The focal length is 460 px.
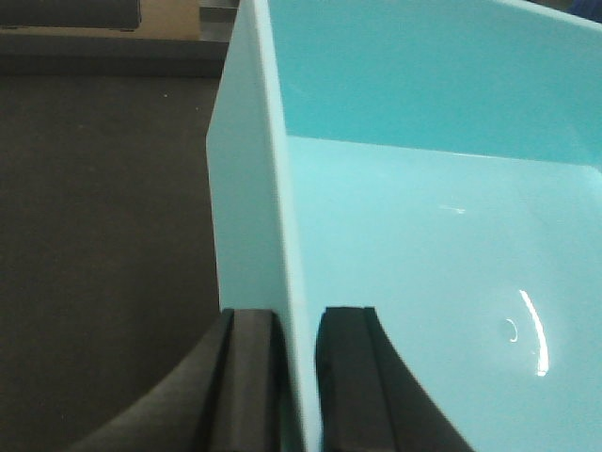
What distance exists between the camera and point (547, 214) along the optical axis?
0.284m

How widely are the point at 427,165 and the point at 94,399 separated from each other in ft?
1.392

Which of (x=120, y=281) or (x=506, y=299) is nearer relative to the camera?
(x=506, y=299)

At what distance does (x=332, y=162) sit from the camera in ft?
0.821

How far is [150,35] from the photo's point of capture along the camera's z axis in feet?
2.382

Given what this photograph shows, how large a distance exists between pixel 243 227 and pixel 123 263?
463 mm

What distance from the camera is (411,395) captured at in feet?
0.254

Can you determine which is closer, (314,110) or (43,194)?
(314,110)

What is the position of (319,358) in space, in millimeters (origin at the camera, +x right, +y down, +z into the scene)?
(6, 31, 95)

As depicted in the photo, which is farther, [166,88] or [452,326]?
[166,88]

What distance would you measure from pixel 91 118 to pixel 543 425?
0.731 metres

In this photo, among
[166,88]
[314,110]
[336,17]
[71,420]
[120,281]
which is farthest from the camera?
[166,88]

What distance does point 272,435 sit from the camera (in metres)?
0.074

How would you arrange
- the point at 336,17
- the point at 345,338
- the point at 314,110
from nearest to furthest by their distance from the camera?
the point at 345,338
the point at 336,17
the point at 314,110

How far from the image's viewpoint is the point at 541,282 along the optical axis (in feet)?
0.863

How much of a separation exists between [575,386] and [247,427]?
9.25 inches

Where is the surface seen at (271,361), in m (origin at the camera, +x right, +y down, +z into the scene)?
(-0.004, 0.031, 0.092)

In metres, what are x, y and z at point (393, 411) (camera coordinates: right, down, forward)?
(0.016, 0.032, 0.073)

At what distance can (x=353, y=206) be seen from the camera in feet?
0.789

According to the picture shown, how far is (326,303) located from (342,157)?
3.24 inches

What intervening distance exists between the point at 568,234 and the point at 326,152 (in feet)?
0.520

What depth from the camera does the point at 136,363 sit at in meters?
0.529

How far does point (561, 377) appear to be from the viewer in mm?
242
